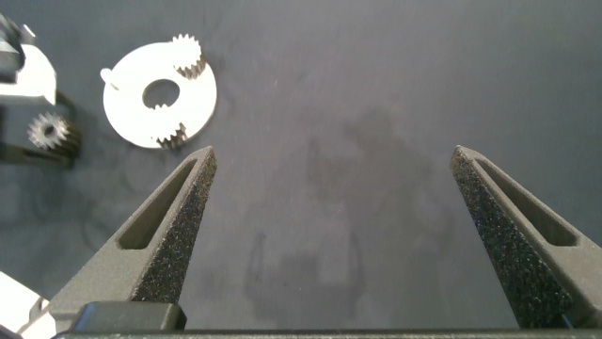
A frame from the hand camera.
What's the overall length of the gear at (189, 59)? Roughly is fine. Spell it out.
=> five centimetres
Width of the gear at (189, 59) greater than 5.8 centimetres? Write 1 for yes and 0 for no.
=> 0
